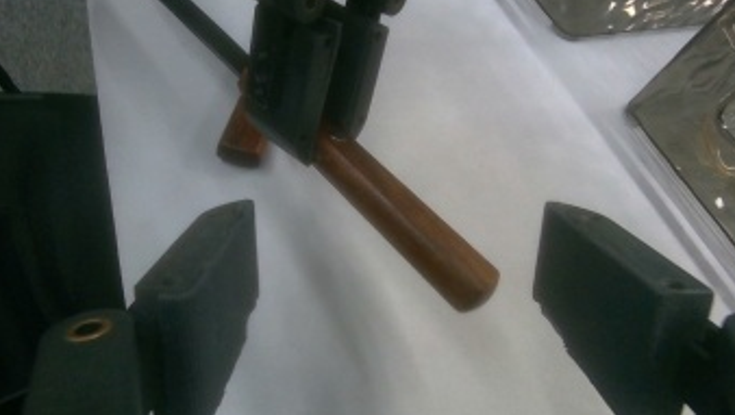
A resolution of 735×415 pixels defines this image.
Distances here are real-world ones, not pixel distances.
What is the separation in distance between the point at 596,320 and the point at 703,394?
0.02 meters

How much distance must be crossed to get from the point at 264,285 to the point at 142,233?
4.4 centimetres

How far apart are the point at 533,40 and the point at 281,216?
7.26 inches

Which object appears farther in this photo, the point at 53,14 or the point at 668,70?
the point at 53,14

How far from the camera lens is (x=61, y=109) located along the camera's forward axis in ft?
0.86

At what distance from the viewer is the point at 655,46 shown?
0.29 meters

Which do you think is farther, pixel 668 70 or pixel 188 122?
pixel 668 70

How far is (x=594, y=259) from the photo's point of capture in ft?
0.27

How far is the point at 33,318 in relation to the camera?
0.19 m

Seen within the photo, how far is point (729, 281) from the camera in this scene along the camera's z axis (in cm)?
20.6

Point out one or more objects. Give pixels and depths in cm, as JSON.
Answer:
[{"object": "handle", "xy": [405, 229], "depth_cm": 12.3}]

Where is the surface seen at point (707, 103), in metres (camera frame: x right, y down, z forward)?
(0.150, -0.046, 0.211)

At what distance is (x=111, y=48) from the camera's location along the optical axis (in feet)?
0.62

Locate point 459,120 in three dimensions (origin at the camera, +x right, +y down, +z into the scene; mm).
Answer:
(42, -40, 217)

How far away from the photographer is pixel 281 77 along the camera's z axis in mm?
123

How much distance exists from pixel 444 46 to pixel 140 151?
0.15m

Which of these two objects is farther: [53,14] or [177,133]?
[53,14]

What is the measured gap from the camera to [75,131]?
0.826 ft
